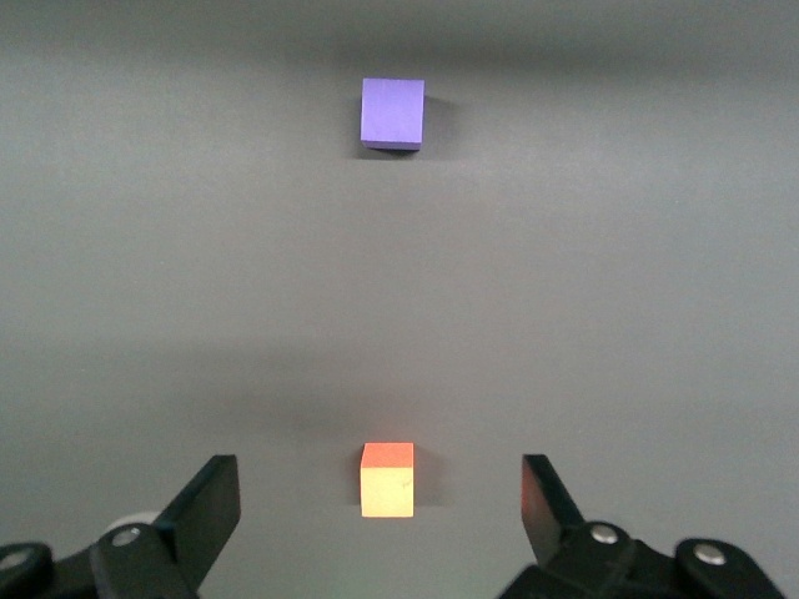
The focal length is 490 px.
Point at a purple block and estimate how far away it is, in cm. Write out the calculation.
Pixel: (391, 112)
Opposite edges: (361, 113), (423, 116)
Size in the image = sqrt((423 - 361)^2 + (116 - 113)^2) = 62 px
Physical size ≈ 6.3 cm
Depth = focal length * physical size / size in the image = 490 * 6.3 / 62 = 49.8 cm
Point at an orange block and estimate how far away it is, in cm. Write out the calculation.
Pixel: (386, 481)
Opposite edges: (387, 443), (387, 517)
Size in the image = 517 - 443 = 74 px
Physical size ≈ 8.4 cm
Depth = focal length * physical size / size in the image = 490 * 8.4 / 74 = 55.6 cm
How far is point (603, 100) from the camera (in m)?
0.53
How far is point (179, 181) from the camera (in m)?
0.55
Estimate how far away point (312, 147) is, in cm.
54.6
